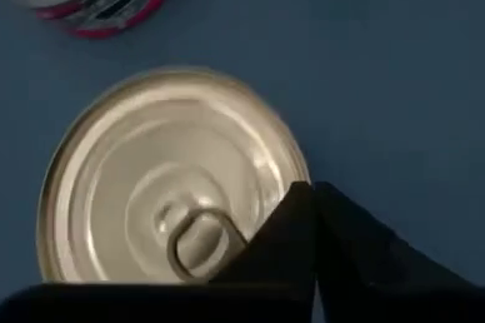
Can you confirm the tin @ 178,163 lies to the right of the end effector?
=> no
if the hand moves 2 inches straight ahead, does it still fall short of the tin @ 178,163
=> no
